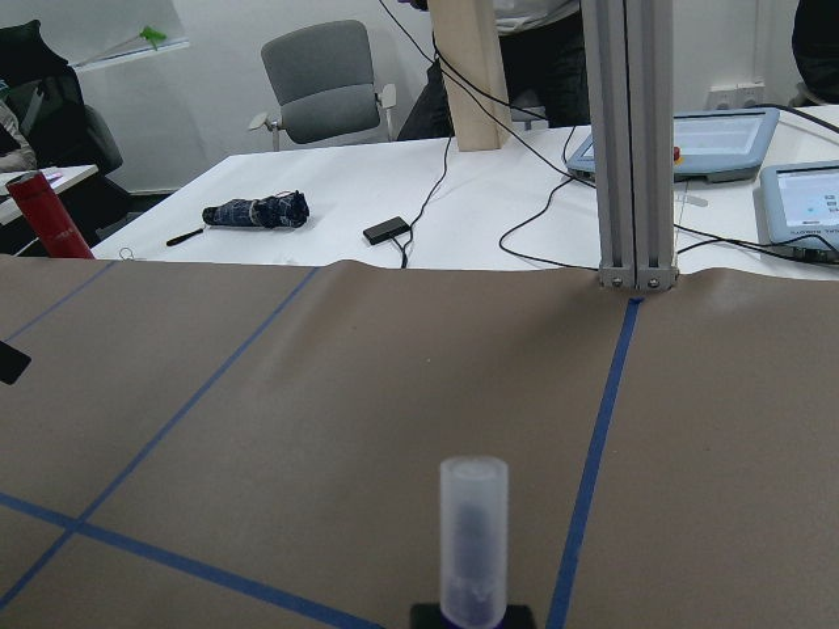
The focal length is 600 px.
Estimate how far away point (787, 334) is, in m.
0.492
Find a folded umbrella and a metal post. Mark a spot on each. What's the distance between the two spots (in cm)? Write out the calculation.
Folded umbrella: pixel (256, 210), depth ≈ 118.8 cm
Metal post: pixel (635, 146), depth ≈ 50.2 cm
Difference across the image ≈ 50.4 cm
Depth difference = 118.8 - 50.2 = 68.6 cm
Straight-line distance = √(difference across the image² + depth difference²) = √(50.4² + 68.6²) = 85.1 cm
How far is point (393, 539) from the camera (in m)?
0.427
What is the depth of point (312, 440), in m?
0.528
